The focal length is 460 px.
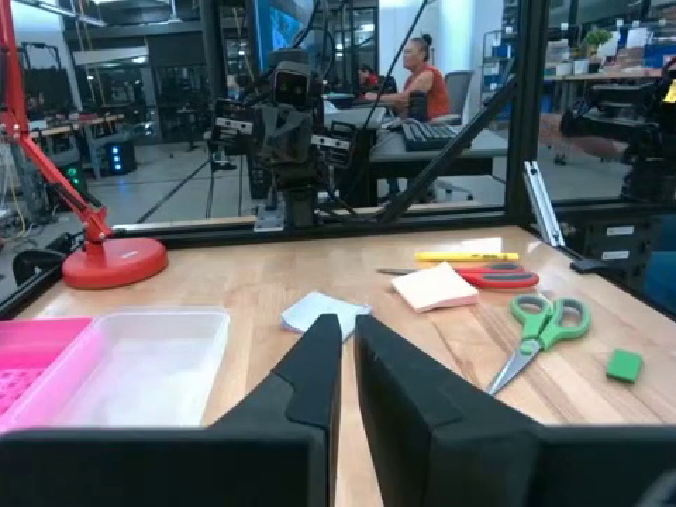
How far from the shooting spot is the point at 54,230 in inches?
152.09

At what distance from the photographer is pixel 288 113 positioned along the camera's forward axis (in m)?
0.568

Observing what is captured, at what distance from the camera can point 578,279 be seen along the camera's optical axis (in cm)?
57.1

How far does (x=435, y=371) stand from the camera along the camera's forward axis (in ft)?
0.252

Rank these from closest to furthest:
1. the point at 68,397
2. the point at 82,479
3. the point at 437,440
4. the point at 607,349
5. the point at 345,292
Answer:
the point at 82,479 → the point at 437,440 → the point at 68,397 → the point at 607,349 → the point at 345,292

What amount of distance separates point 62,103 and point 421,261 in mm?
5546

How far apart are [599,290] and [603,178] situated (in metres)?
4.582

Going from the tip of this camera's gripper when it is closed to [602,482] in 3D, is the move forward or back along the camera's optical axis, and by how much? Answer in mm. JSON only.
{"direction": "back", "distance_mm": 72}

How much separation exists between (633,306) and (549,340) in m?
0.136

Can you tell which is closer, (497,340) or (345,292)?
(497,340)

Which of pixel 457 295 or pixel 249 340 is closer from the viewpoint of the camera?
pixel 249 340

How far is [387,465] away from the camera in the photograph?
0.080m

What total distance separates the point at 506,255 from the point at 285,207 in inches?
13.93

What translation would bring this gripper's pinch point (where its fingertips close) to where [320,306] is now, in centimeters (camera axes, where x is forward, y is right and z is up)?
(40.5, -2.3, -3.9)

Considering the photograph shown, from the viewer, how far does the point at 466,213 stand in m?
0.823

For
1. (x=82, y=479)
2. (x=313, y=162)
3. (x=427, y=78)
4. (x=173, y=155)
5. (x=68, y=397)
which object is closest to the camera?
(x=82, y=479)

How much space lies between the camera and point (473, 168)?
1124mm

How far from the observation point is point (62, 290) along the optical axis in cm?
59.8

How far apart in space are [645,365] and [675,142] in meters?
0.472

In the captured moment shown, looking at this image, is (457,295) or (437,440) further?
(457,295)

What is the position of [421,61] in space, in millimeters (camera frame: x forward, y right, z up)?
(3519, 632, 1461)

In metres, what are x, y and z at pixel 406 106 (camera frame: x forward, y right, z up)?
(3.153, 0.461, 1.003)

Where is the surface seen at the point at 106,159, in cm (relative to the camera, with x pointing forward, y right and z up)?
(527.1, -277.4, 112.4)

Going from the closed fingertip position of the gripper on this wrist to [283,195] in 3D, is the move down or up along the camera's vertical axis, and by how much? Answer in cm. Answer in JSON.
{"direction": "up", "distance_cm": 11.7}

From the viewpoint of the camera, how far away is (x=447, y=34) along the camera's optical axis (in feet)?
17.411

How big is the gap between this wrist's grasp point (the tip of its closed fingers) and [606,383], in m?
0.354

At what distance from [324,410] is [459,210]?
2.603ft
